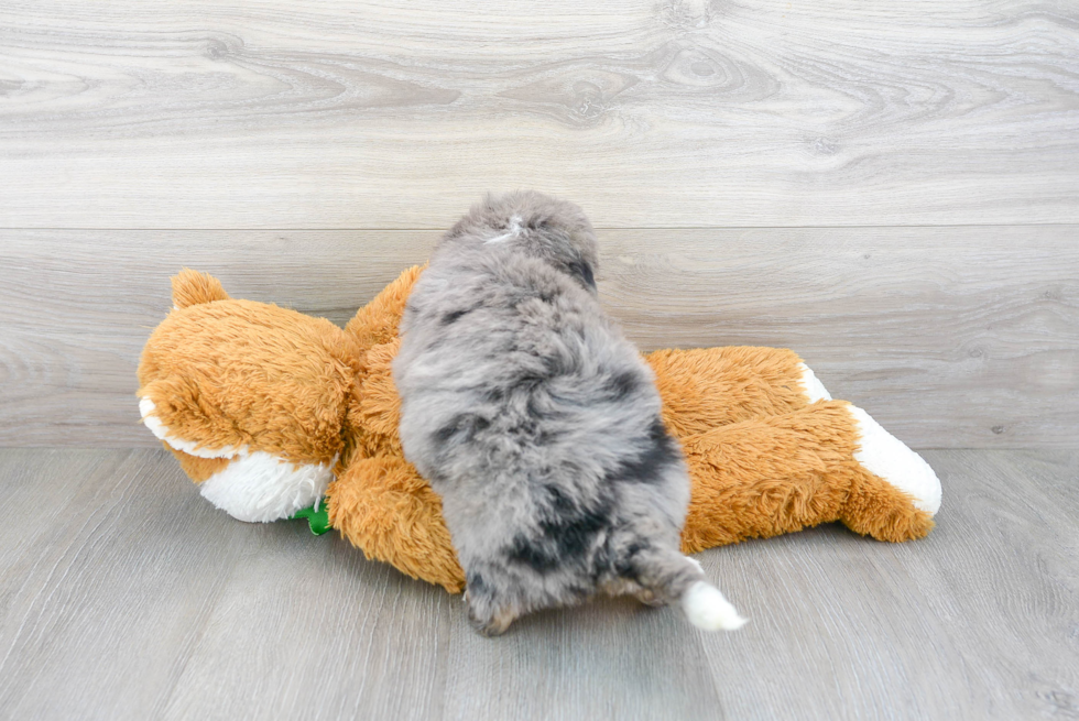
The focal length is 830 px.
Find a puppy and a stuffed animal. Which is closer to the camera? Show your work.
Puppy: at (542, 424), depth ≈ 54.2 cm
Stuffed animal: at (363, 487), depth ≈ 62.6 cm
Comparison: 54.2 < 62.6
Answer: puppy
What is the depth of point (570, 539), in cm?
52.6
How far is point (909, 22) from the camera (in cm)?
72.1
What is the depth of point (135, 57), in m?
0.718
